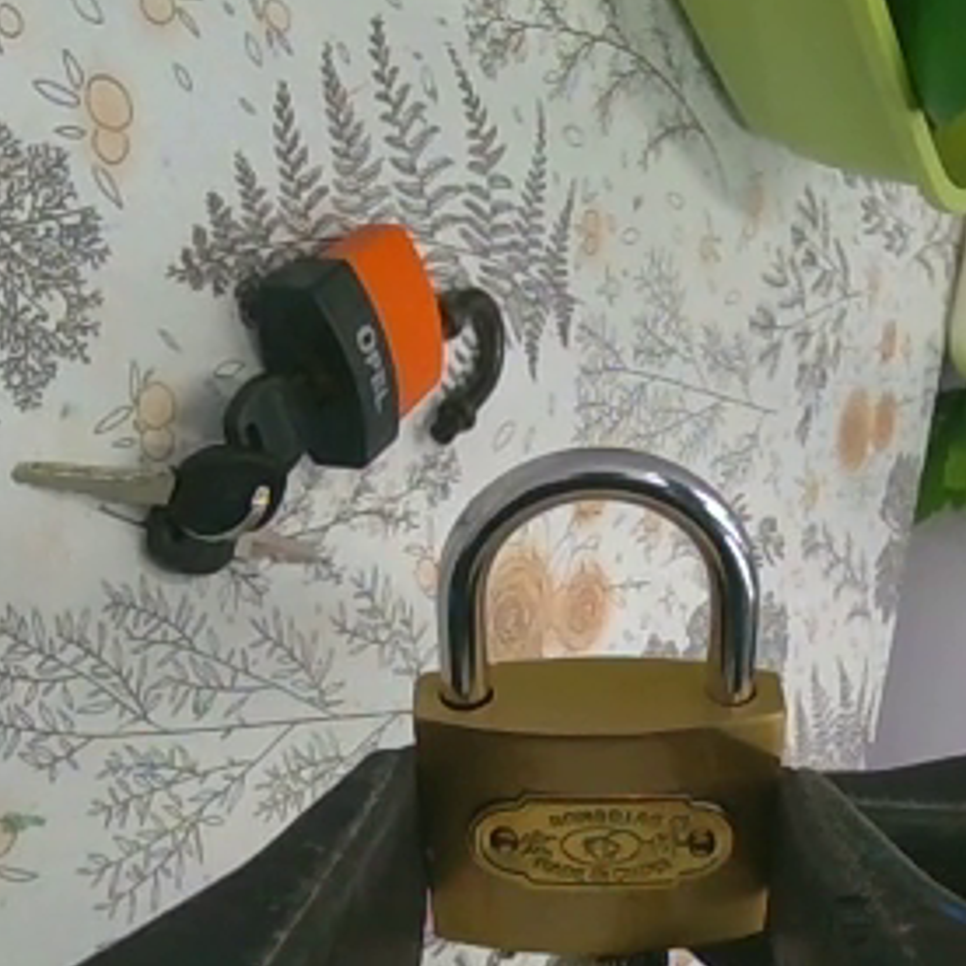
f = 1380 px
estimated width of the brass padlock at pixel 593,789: 3.6 centimetres
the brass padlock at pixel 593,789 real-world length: 5.2 centimetres
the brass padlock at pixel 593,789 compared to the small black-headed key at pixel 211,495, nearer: the brass padlock
